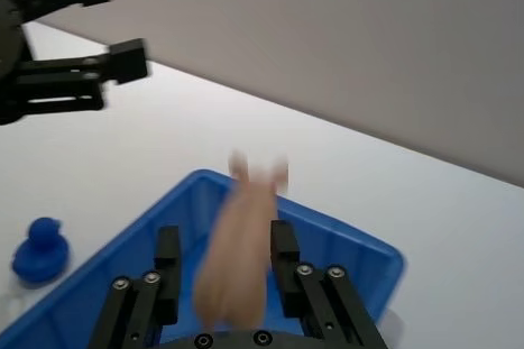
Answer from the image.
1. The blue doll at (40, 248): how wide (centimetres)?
4.4 cm.
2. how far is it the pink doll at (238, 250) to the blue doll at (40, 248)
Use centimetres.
26.4 cm.
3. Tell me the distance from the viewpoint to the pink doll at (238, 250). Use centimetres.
16.4 cm.
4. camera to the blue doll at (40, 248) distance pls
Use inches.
14.6 in.
